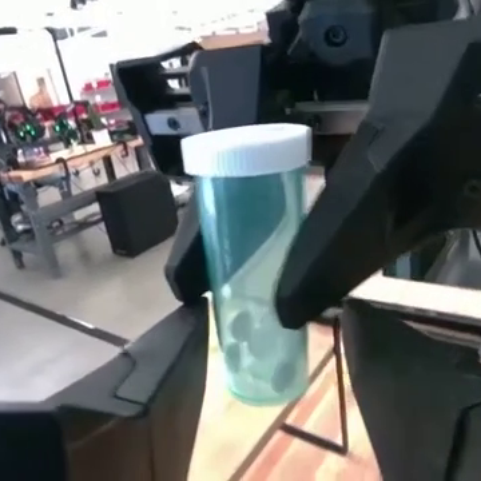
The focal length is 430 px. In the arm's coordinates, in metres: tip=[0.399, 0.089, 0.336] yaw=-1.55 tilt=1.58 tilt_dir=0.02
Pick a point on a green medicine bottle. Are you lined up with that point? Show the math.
Green medicine bottle: pixel (254, 254)
Going straight down, the gripper lands at: (284, 319)
Gap right in the picture ≈ -0.004 m
Gap up in the picture ≈ -0.003 m
Picture right, in the arm's axes = (cos(yaw), sin(yaw)) = (cos(-1.55), sin(-1.55)) = (0.021, -1.000)
Picture up, in the arm's axes = (-sin(yaw), cos(yaw)) = (1.000, 0.021)
Move = gap right · picture right + gap up · picture up = -0.004 · (0.021, -1.000) + (-0.003) · (1.000, 0.021) = (-0.003, 0.004) m
New position = tip + move = (0.399, 0.089) + (-0.003, 0.004) = (0.396, 0.093) m
Length of the move = √((-0.003)² + 0.004²) = 0.005 m
Lined up (within 0.02 m)? 0.005 < 0.02, so yes
